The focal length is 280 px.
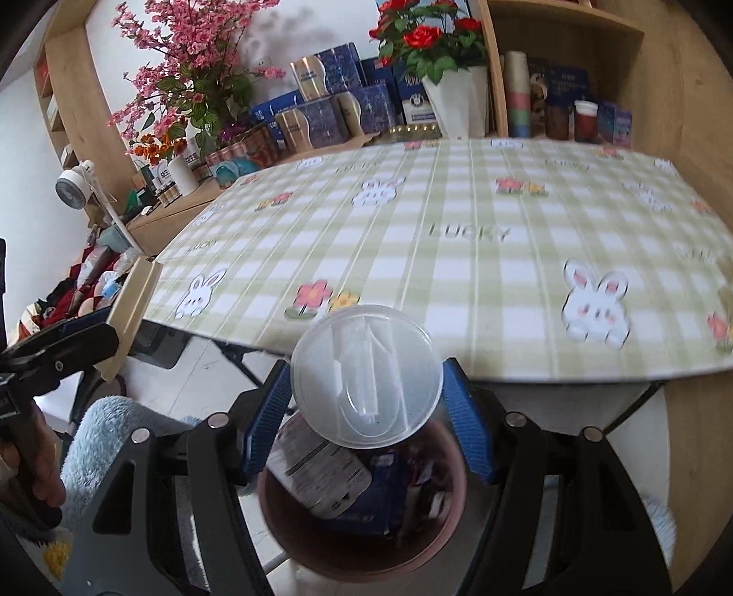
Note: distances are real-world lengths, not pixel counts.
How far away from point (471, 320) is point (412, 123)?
2.743 ft

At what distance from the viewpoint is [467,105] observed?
52.4 cm

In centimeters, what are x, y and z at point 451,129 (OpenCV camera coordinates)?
(21.1, -41.9, 59.5)

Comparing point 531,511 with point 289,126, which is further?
point 289,126

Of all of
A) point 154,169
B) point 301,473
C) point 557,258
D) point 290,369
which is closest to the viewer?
point 290,369

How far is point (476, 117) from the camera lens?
55.0cm

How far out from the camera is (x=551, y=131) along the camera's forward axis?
0.52 metres

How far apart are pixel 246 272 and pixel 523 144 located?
0.58 metres

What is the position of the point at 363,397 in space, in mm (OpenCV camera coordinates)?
(-1, 41, 113)

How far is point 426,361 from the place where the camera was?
12.4 cm

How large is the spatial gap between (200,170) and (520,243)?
146.1cm

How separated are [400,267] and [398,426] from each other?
0.647 ft

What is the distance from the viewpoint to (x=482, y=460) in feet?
0.22

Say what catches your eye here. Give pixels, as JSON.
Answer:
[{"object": "clear plastic lid", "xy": [366, 375]}]

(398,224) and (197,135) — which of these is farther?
(197,135)

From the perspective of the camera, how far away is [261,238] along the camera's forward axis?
41.9 cm

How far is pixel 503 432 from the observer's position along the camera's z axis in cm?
7.1

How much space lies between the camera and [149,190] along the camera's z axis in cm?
130.5
